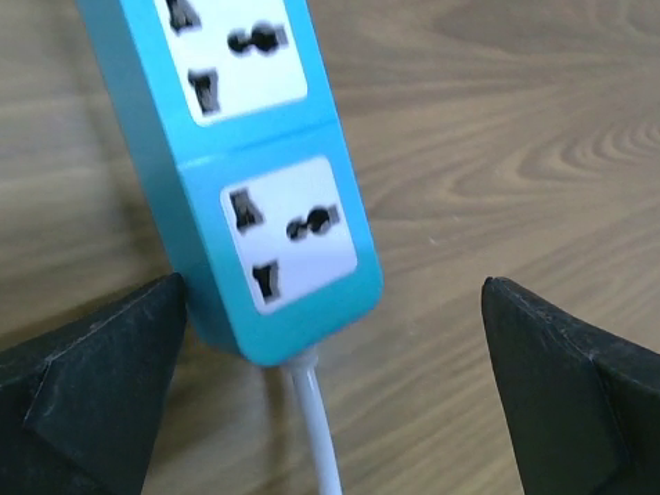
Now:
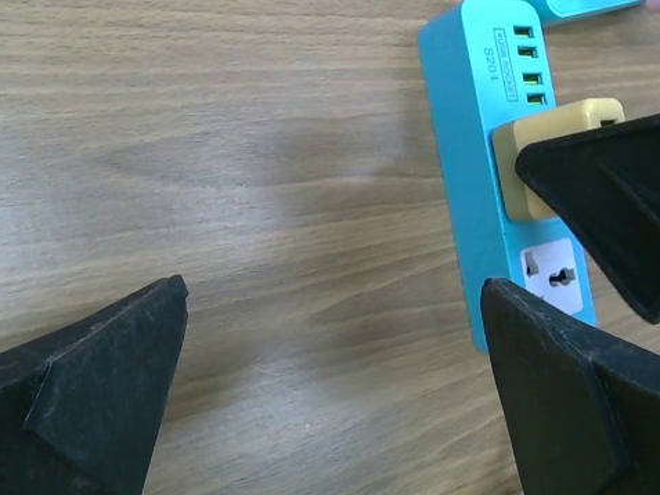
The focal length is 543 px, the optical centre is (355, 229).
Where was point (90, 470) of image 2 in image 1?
on the gripper
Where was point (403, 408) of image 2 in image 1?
[237, 417]
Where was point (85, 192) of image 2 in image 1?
out of view
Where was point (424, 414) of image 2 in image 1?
[269, 419]
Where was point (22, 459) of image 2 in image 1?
on the gripper
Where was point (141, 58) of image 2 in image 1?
out of view
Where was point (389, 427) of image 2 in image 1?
[217, 446]
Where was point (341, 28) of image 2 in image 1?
out of view
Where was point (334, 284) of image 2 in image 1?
[112, 256]
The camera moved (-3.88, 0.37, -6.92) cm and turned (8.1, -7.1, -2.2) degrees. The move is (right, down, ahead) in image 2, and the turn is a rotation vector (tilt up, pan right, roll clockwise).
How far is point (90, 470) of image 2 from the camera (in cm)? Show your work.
Match in image 1: it moves with the camera, so can't triangulate
Depth by eye ≈ 9.6 cm
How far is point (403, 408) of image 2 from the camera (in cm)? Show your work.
Match in image 1: (237, 417)
Lens distortion: small
Corrected for the turn = (237, 417) rotated by (-8.1, 7.1, 2.2) degrees = (292, 499)
Shift in x = 292 - 403 = -111 px
Pixels from centre = 292 - 355 = -63 px
Depth = (focal length * move right - pixels from centre * move ahead) / shift = (543 * (-3.88) - (-63) * (-6.92)) / (-111) = (-2106.84 - 435.96) / (-111) = -2542.8 / (-111) = 22.9 cm
